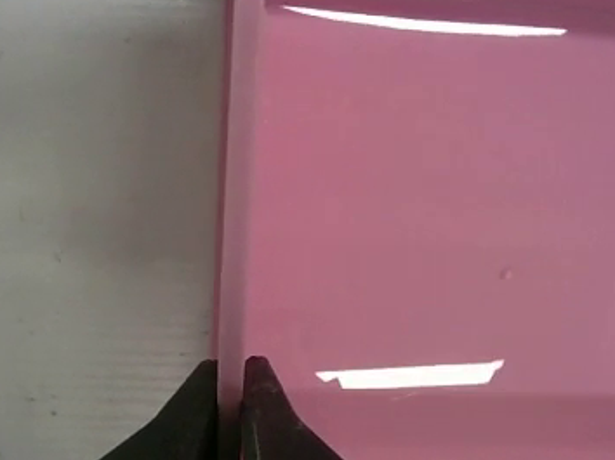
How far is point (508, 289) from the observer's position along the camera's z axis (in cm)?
20.1

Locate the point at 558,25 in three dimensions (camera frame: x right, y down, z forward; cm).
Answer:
(6.4, -5.2, 18.6)

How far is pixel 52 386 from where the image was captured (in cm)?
18.9

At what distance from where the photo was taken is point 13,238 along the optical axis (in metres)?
0.177

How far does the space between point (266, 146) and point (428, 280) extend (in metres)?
0.059

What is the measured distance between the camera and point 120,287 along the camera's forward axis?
0.185m

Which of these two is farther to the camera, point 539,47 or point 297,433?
point 539,47

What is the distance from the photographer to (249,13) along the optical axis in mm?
120

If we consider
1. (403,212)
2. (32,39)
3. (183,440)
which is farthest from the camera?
(403,212)

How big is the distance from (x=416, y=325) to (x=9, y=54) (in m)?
0.130

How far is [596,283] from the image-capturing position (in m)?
0.205

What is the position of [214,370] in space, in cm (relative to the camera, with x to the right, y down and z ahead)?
(-1.8, 2.7, 13.0)

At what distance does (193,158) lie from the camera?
7.11 inches

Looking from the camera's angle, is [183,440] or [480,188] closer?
[183,440]

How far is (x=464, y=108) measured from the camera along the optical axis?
186mm

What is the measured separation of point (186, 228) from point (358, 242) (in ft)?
0.154

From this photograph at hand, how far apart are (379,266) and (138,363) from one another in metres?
0.074

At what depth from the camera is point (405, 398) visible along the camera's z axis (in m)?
0.204

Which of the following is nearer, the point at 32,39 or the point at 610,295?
the point at 32,39

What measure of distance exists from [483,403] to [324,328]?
57mm

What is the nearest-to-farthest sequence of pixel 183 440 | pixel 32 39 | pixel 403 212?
1. pixel 183 440
2. pixel 32 39
3. pixel 403 212

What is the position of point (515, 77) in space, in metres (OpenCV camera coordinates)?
(0.054, -0.040, 0.187)
